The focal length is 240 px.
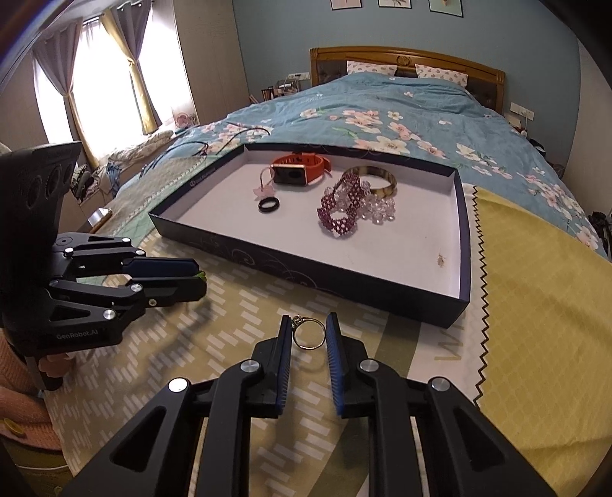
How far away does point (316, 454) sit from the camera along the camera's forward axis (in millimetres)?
93

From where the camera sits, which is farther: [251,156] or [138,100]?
[138,100]

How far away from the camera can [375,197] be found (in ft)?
0.709

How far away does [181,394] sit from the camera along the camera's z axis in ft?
0.200

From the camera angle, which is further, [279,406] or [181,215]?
[181,215]

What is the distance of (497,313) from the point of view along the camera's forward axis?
128 mm

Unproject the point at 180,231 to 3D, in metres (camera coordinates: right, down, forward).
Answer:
(-0.119, -0.032, 0.198)

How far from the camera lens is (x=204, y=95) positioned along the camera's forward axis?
1.821 metres

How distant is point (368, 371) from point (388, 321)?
0.235 feet

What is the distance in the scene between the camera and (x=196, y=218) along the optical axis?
24.5 centimetres

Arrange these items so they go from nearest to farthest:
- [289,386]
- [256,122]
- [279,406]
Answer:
[279,406], [289,386], [256,122]

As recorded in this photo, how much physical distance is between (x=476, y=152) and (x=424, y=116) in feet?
1.158

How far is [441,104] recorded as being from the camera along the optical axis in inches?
40.77

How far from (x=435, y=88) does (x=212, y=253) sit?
1.862 m

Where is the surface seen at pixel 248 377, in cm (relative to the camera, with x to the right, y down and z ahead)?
(-2.0, 3.9, 7.3)

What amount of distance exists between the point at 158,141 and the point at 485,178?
2.409 meters

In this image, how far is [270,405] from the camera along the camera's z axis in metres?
0.066

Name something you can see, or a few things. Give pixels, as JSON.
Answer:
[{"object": "gold ring", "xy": [309, 335]}]
